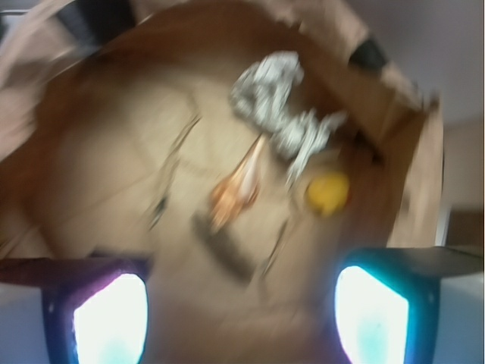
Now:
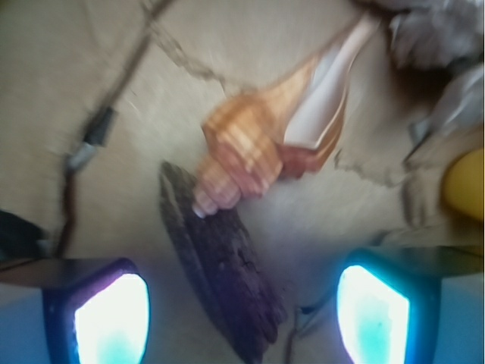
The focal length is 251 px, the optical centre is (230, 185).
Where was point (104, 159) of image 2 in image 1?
[167, 217]
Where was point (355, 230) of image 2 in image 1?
[277, 221]
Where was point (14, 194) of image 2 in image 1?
[126, 242]
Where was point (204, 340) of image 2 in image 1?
[227, 286]
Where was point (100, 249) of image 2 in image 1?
[172, 257]
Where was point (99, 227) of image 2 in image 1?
[170, 247]
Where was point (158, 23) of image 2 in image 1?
[178, 155]
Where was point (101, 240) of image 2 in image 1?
[172, 252]
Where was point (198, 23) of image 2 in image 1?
[195, 152]
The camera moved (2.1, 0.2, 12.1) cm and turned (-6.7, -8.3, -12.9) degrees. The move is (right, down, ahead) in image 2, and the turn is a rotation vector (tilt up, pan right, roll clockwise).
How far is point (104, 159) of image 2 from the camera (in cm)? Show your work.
In image 1: (167, 217)
Lens distortion: small
Without the rotation = (167, 217) rotated by (6.7, 8.3, 12.9) degrees = (202, 177)
Shift in x = 202 − 104 = 98 px
Pixels from centre = 202 − 230 = -28 px
Depth = (focal length × move right − pixels from centre × move ahead) / shift = (251 × 2.1 − (-28) × 12.1) / 98 = (527.1 − (-338.8)) / 98 = 865.9 / 98 = 8.8 cm
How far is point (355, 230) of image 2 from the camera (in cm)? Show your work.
In image 1: (277, 221)
Lens distortion: small
Without the rotation = (277, 221) rotated by (6.7, 8.3, 12.9) degrees = (309, 206)
Shift in x = 309 − 355 = -46 px
Pixels from centre = 309 − 230 = 79 px
Depth = (focal length × move right − pixels from centre × move ahead) / shift = (251 × 2.1 − 79 × 12.1) / (-46) = (527.1 − 955.9) / (-46) = -428.8 / (-46) = 9.3 cm
